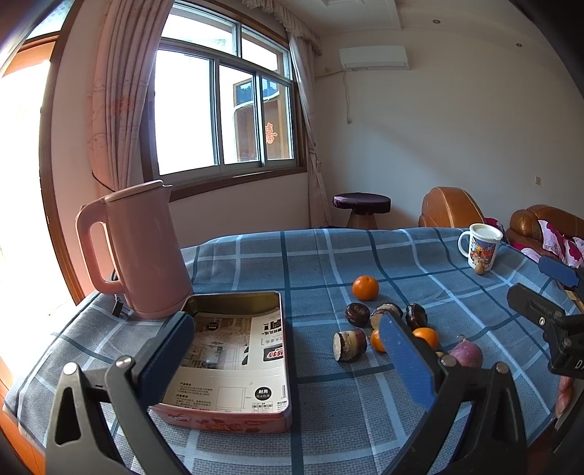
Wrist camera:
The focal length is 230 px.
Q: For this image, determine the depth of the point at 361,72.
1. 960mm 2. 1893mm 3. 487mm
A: 2. 1893mm
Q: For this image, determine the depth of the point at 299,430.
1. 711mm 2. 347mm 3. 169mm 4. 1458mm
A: 3. 169mm
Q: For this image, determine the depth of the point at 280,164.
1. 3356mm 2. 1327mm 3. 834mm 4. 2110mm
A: 4. 2110mm
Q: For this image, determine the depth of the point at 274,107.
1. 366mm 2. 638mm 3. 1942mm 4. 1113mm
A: 3. 1942mm
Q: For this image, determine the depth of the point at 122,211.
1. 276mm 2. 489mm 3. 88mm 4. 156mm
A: 1. 276mm
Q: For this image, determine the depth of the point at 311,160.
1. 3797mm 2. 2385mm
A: 2. 2385mm
